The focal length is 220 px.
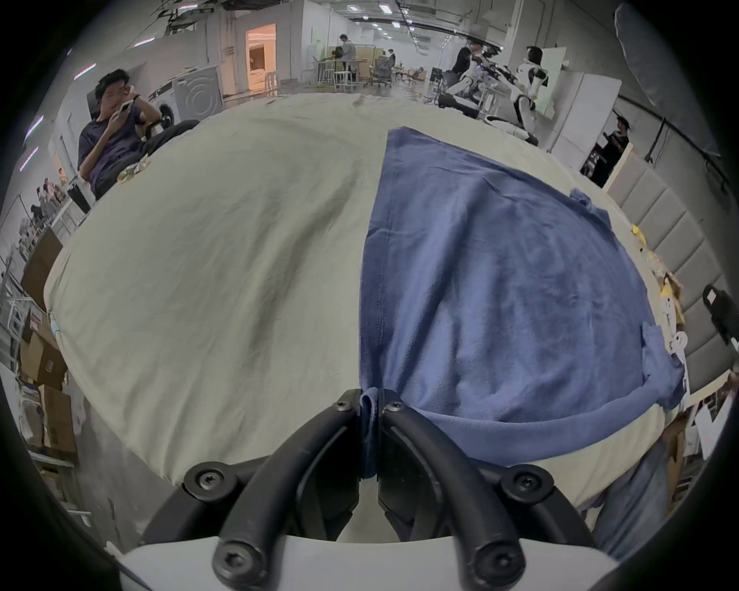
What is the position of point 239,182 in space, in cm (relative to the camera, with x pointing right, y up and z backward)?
(-17.1, 15.0, -23.0)

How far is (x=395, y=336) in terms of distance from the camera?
0.148m

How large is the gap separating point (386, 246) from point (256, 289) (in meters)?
0.113

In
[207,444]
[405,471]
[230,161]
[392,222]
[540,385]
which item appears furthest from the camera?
[230,161]

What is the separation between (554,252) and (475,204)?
0.120 meters

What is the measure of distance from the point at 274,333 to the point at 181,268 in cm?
12.6

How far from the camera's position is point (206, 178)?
0.239 meters

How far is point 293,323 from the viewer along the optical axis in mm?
151

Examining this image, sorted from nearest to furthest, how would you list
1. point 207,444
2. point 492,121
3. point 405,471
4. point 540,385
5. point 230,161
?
point 405,471
point 207,444
point 540,385
point 230,161
point 492,121

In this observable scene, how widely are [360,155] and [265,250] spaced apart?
209 millimetres

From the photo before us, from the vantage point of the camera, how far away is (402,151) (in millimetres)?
282

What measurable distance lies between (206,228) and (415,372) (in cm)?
24.3

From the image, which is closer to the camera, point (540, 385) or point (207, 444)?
point (207, 444)

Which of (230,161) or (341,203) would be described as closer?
(341,203)

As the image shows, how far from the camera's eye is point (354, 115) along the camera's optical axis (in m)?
0.419

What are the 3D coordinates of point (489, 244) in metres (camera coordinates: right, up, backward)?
(0.122, 0.053, -0.199)

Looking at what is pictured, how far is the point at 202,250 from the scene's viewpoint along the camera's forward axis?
0.562 feet

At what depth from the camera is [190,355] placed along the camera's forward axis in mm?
126

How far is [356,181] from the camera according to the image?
23.7cm

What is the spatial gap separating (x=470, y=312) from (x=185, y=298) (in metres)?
0.238

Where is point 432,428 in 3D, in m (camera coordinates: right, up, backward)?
(0.023, -0.049, -0.070)

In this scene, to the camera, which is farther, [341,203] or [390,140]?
[390,140]

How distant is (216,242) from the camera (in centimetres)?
17.8
